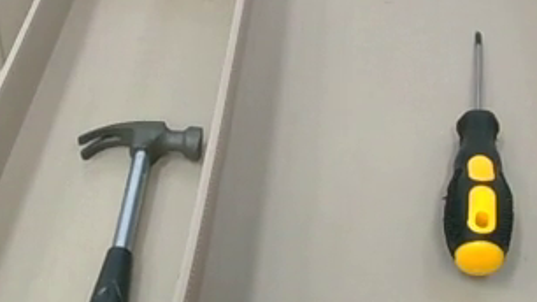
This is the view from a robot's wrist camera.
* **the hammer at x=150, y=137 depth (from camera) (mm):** 399
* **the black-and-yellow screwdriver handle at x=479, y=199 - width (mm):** 23
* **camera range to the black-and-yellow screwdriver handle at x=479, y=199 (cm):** 28.6
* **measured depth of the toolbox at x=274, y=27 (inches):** 14.7
